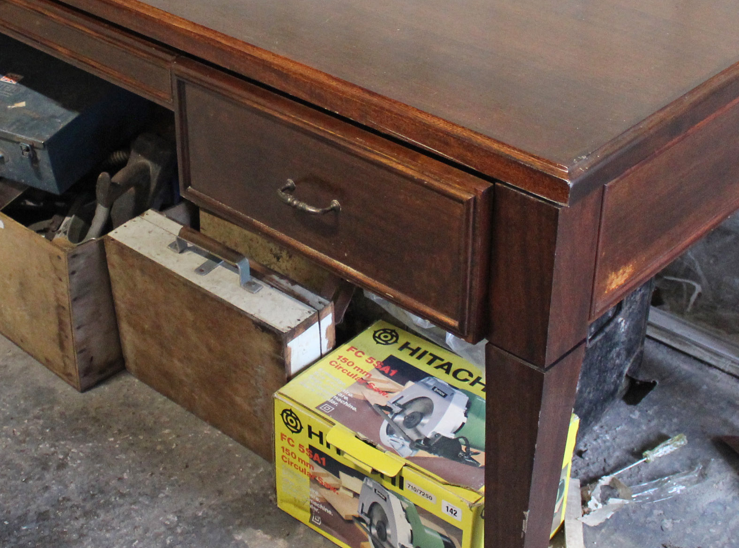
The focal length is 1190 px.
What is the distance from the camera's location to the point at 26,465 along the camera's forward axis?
76.3 inches

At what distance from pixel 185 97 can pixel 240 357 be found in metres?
0.52

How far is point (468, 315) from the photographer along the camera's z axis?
4.28ft

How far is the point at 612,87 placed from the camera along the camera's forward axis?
1.28m

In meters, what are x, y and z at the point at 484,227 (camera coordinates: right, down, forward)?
(0.12, -0.05, 1.24)

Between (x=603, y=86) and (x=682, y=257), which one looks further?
(x=682, y=257)

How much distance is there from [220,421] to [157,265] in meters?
0.29

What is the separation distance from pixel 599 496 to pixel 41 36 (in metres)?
1.10

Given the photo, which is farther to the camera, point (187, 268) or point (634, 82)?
point (187, 268)

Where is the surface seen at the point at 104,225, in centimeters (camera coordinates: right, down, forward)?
(-47, -8, 208)

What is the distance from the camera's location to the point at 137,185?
208 cm

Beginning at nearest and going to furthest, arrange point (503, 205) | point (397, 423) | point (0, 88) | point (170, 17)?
point (503, 205), point (170, 17), point (397, 423), point (0, 88)

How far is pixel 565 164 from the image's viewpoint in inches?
45.3

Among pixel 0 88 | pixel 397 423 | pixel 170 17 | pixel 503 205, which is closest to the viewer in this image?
pixel 503 205

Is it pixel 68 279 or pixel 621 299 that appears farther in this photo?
pixel 68 279

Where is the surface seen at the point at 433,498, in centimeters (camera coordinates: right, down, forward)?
(8, 30, 161)

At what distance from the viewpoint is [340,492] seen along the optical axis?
1.74 meters

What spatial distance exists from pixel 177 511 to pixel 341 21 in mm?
844

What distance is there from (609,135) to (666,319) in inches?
43.1

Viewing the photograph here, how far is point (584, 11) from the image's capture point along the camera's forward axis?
57.4 inches

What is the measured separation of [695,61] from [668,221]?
181 millimetres

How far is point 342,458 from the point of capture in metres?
1.70

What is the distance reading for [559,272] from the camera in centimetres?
122
